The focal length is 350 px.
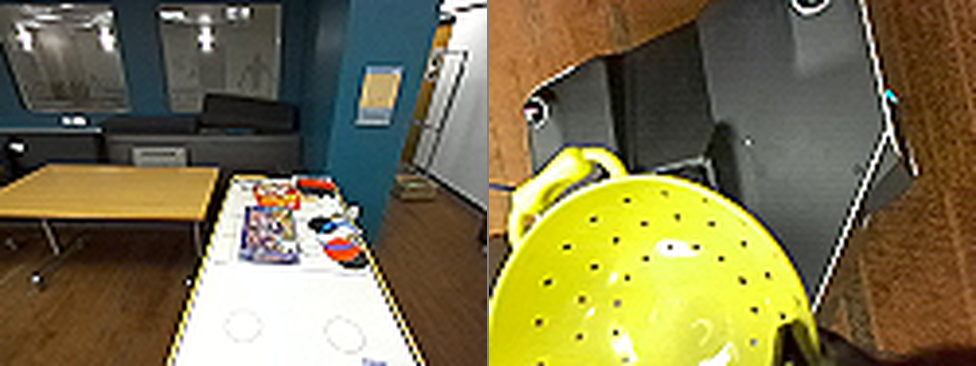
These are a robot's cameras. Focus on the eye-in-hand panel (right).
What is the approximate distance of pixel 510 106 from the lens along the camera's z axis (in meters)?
1.098

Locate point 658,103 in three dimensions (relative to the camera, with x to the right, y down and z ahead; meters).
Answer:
(-0.118, -0.129, 0.572)

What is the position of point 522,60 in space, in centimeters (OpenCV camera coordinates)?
(-61.2, -35.9, 105.6)

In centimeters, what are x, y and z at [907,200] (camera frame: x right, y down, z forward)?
(32.7, 3.3, 64.2)

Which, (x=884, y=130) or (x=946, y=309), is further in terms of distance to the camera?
(x=946, y=309)

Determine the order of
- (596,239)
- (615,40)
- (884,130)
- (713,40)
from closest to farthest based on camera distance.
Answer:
(596,239)
(884,130)
(713,40)
(615,40)

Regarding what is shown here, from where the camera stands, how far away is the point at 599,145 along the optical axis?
0.595m

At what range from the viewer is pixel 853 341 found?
2.345 ft

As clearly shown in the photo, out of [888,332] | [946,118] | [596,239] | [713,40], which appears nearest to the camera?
[596,239]

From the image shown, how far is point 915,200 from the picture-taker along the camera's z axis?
635mm

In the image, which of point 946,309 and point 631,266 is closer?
point 631,266

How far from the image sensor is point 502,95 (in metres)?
1.108

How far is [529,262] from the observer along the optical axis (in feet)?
0.435

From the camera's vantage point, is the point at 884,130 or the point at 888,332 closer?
the point at 884,130

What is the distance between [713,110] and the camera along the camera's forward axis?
497 mm

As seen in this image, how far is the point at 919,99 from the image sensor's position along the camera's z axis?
613 mm

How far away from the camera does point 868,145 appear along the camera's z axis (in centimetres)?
38.1

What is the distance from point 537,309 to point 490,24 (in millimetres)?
1274

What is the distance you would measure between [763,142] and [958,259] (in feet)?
1.477

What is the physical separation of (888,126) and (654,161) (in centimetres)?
34.4

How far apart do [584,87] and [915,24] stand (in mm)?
584

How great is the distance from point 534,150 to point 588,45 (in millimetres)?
411

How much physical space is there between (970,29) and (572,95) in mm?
685
